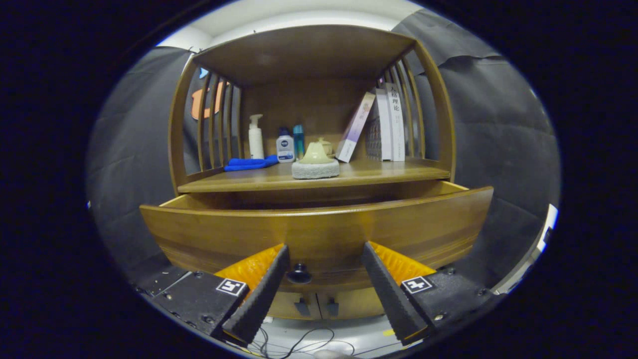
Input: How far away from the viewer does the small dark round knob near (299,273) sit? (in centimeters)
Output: That's 12.7 centimeters.
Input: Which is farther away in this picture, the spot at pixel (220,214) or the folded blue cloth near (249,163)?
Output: The farther one is the folded blue cloth near (249,163).
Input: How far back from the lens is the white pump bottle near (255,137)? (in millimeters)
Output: About 432 millimeters from the camera.
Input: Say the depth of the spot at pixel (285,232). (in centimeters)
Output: The depth is 13.1 centimeters.
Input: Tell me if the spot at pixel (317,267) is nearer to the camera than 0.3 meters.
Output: Yes
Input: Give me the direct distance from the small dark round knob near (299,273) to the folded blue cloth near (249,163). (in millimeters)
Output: It comes to 355 millimeters.
